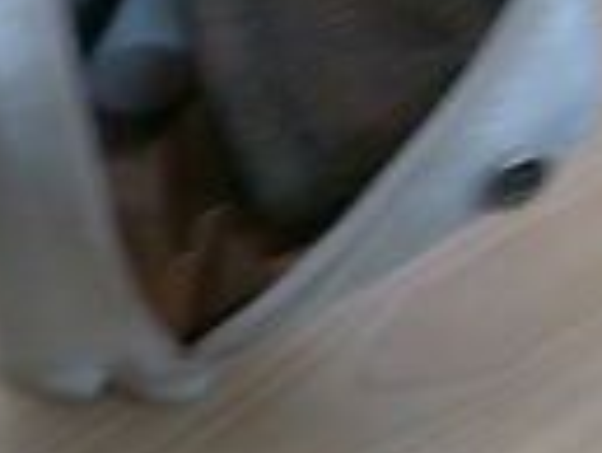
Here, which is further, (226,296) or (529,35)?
(226,296)

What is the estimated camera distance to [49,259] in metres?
0.145

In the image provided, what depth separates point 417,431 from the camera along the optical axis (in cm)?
20.8

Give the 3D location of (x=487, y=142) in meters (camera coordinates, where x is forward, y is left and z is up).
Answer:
(0.147, -0.025, 0.012)

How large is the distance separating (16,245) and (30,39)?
37mm

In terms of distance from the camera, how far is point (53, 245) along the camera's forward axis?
0.141m

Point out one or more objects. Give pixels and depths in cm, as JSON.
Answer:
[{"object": "green-and-grey pen", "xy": [142, 21], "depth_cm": 20.6}]

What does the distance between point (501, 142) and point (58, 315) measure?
0.240ft

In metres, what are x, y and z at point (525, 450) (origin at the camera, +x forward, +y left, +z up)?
(0.212, -0.042, -0.043)

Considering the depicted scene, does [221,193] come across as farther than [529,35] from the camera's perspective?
Yes

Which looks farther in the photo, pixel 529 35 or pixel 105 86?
pixel 105 86

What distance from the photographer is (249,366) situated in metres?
0.205

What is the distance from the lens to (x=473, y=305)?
0.745 feet

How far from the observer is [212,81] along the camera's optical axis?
176 millimetres

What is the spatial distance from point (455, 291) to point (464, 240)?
14mm

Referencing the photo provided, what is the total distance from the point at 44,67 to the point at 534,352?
0.452 ft

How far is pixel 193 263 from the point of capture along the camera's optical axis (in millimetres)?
174

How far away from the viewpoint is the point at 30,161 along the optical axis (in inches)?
4.97
